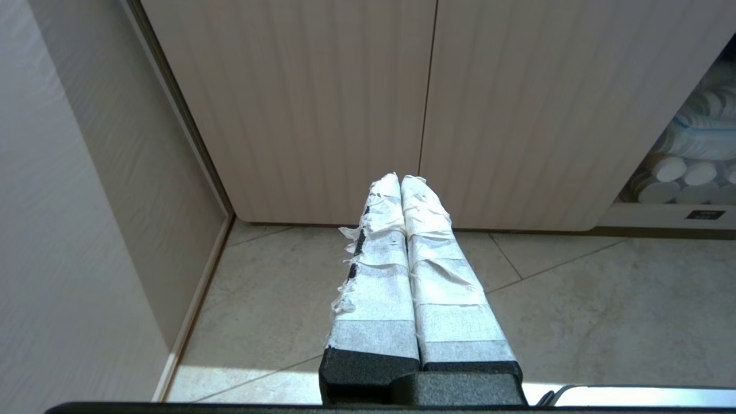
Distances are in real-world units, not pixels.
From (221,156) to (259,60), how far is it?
9.31 inches

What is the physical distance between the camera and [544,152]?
0.69 metres

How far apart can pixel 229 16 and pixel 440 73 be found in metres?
0.32

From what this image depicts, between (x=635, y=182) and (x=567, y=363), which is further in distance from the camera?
(x=635, y=182)

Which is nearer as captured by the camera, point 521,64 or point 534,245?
point 521,64

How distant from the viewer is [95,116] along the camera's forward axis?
512 millimetres

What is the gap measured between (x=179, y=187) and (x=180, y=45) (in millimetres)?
274

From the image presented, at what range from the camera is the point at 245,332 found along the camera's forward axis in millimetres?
770

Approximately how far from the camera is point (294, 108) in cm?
64.4

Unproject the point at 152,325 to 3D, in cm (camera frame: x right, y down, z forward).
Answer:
(-38.4, 20.0, 65.1)

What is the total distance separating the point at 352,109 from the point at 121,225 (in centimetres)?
40.9

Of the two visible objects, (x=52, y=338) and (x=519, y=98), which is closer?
(x=52, y=338)

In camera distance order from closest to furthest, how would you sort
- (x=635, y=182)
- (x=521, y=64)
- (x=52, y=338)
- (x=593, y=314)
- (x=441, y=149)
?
(x=52, y=338) → (x=521, y=64) → (x=441, y=149) → (x=593, y=314) → (x=635, y=182)

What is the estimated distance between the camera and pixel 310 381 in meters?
0.70

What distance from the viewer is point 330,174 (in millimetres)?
762

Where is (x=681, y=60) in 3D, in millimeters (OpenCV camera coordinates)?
(461, -225, 551)

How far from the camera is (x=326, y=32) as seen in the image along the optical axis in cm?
54.2

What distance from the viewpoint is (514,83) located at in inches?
23.26

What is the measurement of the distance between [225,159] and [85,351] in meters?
0.40

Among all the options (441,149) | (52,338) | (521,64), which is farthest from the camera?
(441,149)

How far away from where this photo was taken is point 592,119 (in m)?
0.63

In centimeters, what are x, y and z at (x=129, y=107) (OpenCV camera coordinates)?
(-37.7, -16.4, 57.7)

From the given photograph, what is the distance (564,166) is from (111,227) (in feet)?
2.57
